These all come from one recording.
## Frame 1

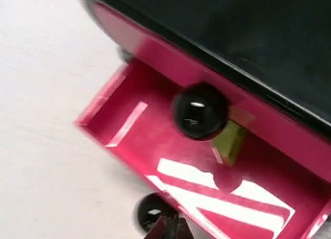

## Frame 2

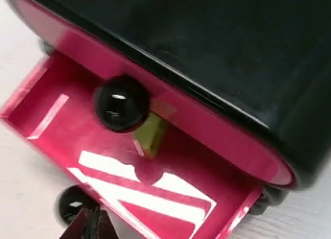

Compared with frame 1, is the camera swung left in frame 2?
No
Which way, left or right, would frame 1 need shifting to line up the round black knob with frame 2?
Left
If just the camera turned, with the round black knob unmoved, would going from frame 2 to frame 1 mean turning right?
No
